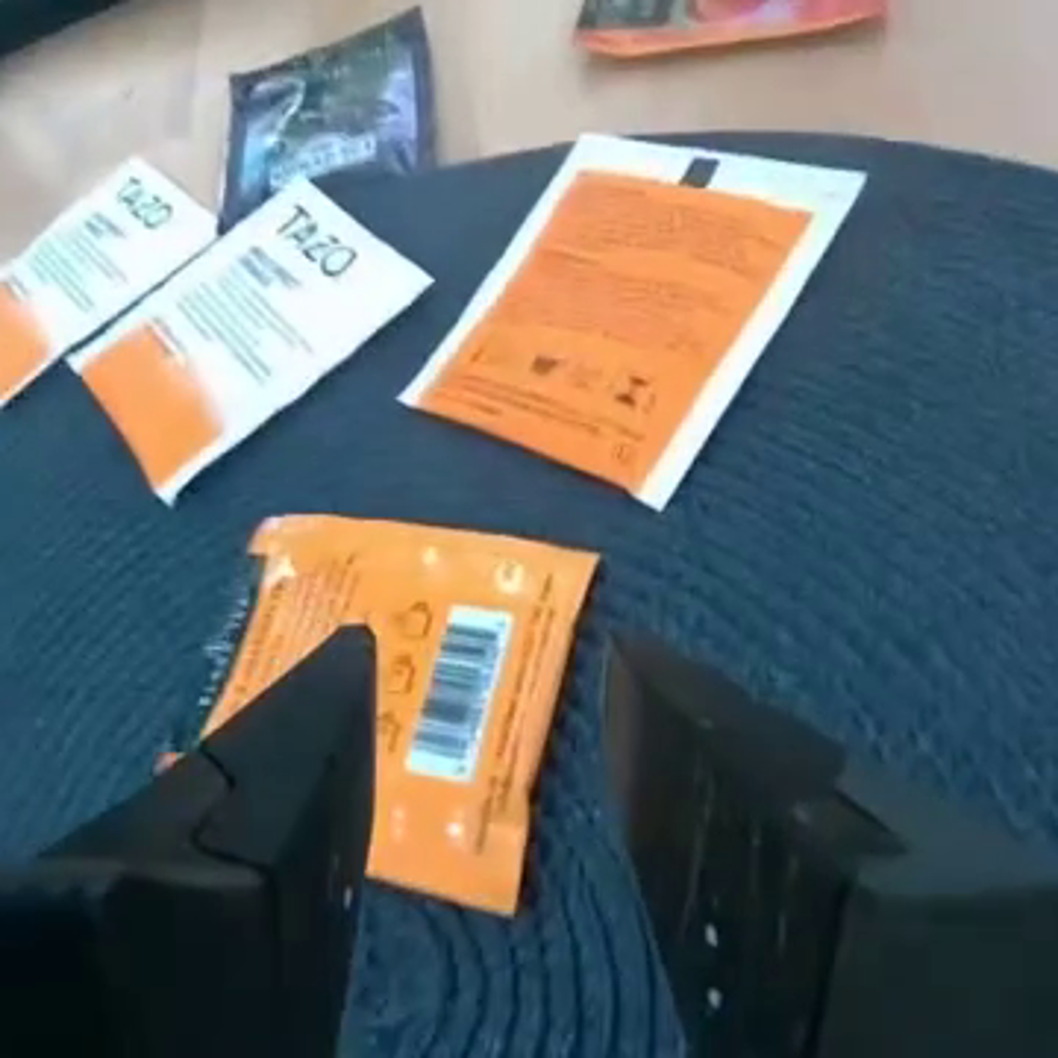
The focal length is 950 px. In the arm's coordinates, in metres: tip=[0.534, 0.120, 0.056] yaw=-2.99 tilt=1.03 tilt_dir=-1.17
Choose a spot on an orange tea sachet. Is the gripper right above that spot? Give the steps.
Orange tea sachet: at (409, 692)
Where the gripper would land: (605, 830)
Offset right in the picture ≈ -0.031 m
Offset up in the picture ≈ 0.027 m
Picture right, in the arm's axes = (cos(yaw), sin(yaw)) = (cos(-2.99), sin(-2.99)) = (-0.989, -0.151)
Picture up, in the arm's axes = (-sin(yaw), cos(yaw)) = (0.151, -0.989)
Move = offset right * picture right + offset up * picture up = -0.031 * (-0.989, -0.151) + 0.027 * (0.151, -0.989) = (0.035, -0.022) m
Goal = tip + move = (0.534, 0.120) + (0.035, -0.022) = (0.569, 0.098) m
Length of the move = sqrt(0.035^2 + (-0.022)^2) = 0.041 m
Lined up (within 0.02 m)? 0.041 >= 0.02, so no
